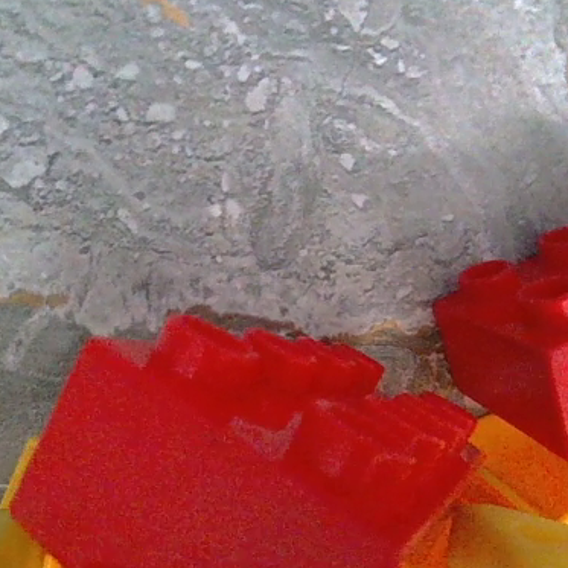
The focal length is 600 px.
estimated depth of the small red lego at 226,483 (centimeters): 7
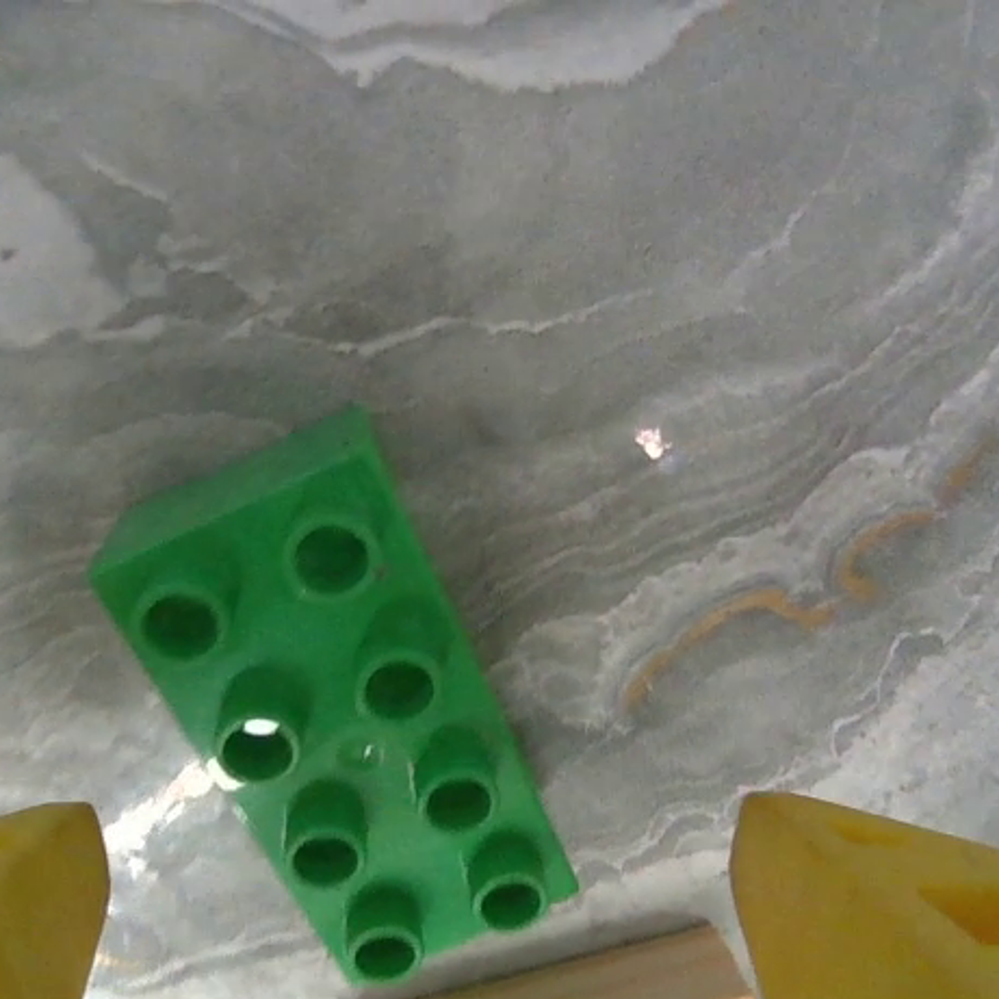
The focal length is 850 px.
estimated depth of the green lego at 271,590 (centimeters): 9
